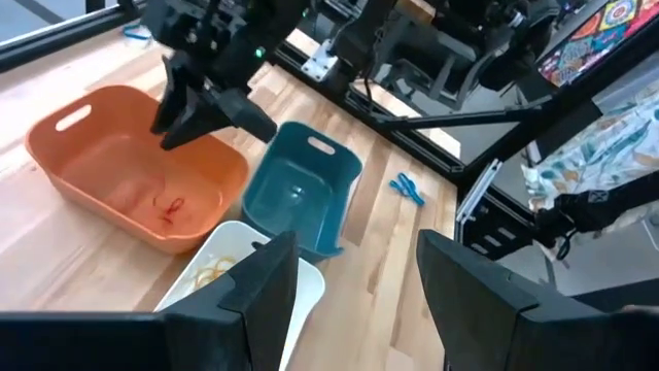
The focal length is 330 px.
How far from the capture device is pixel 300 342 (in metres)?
0.414

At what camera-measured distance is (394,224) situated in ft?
2.009

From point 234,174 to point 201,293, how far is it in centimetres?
40.8

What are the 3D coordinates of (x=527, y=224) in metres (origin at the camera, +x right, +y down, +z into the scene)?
(0.486, 0.089, 0.821)

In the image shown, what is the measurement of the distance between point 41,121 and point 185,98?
14.5 cm

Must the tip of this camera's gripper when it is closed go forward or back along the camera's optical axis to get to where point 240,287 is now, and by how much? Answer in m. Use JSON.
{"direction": "back", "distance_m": 0.043}

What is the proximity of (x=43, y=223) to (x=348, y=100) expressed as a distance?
1.867 feet

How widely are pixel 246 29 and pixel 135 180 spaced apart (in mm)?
257

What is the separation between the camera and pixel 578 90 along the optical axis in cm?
57.9

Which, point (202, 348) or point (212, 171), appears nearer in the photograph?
point (202, 348)

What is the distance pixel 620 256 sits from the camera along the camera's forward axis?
7.766 ft

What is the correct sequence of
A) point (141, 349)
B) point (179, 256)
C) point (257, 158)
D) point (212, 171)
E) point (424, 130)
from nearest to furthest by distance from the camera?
1. point (141, 349)
2. point (179, 256)
3. point (212, 171)
4. point (257, 158)
5. point (424, 130)

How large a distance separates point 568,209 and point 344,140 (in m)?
0.573

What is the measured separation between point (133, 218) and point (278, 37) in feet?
0.902

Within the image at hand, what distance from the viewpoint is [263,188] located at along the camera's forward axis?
519 millimetres

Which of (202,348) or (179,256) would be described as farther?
(179,256)

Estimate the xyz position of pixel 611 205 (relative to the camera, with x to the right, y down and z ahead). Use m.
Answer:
(0.639, 0.039, 0.754)

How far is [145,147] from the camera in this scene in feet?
1.515

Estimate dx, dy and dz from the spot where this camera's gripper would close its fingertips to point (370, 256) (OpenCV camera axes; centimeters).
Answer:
(5.3, 9.1, 43.4)

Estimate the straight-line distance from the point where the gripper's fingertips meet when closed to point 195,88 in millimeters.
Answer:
283

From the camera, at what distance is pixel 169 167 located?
463mm

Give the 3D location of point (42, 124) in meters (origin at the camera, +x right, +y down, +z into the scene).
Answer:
(-0.296, -0.066, 0.338)

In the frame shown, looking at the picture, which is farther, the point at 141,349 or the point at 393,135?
the point at 393,135

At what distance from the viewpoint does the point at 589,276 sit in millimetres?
2370

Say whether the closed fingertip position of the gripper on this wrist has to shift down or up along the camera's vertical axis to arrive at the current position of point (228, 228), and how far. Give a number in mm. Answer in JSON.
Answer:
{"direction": "down", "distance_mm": 26}

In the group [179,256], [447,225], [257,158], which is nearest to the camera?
[179,256]

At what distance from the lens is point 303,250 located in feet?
1.333
